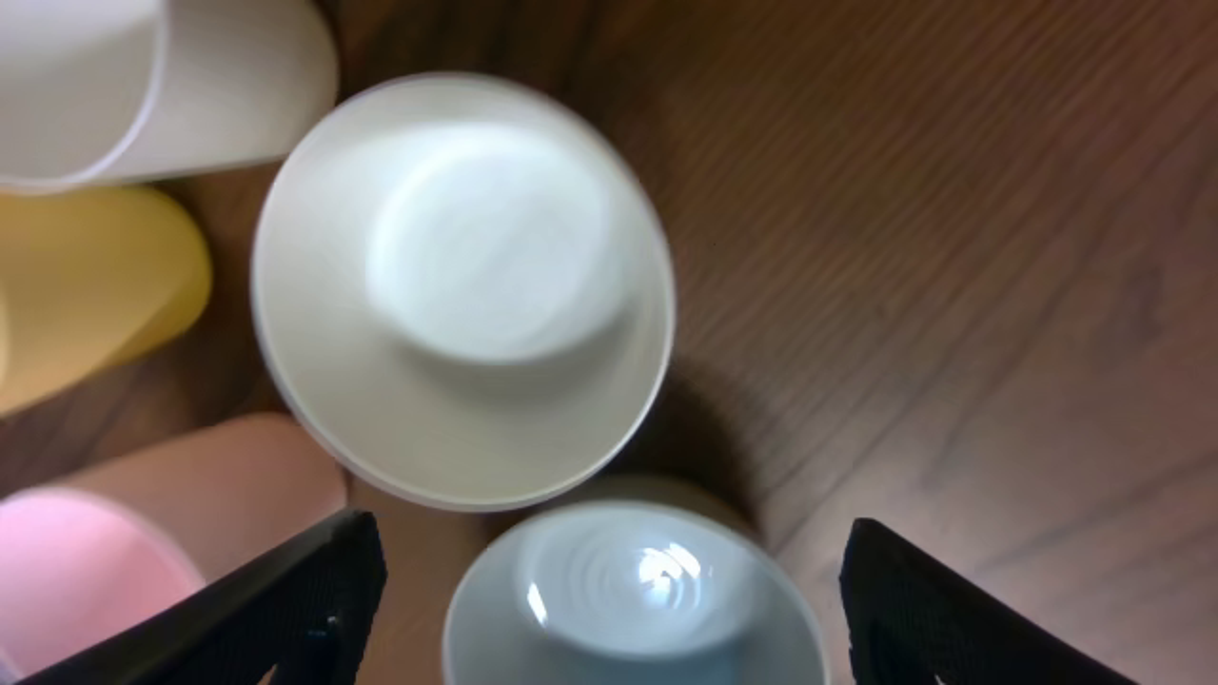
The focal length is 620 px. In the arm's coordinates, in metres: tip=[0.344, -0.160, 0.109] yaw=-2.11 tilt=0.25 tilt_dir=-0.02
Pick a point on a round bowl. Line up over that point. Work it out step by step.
Round bowl: at (476, 421)
Spot straight below the gripper: (639, 410)
Error right in the picture ≈ -0.061 m
Error up in the picture ≈ -0.021 m
Picture right, in the arm's axes = (cos(yaw), sin(yaw)) = (cos(-2.11), sin(-2.11)) = (-0.513, -0.858)
Picture up, in the arm's axes = (-sin(yaw), cos(yaw)) = (0.858, -0.513)
Move = error right × picture right + error up × picture up = -0.061 × (-0.513, -0.858) + (-0.021) × (0.858, -0.513) = (0.013, 0.063) m
New position = tip + move = (0.344, -0.160) + (0.013, 0.063) = (0.357, -0.097) m
Length of the move = √(0.013² + 0.063²) = 0.064 m
Lined up before the move (within 0.02 m)? 0.064 ≥ 0.02, so no
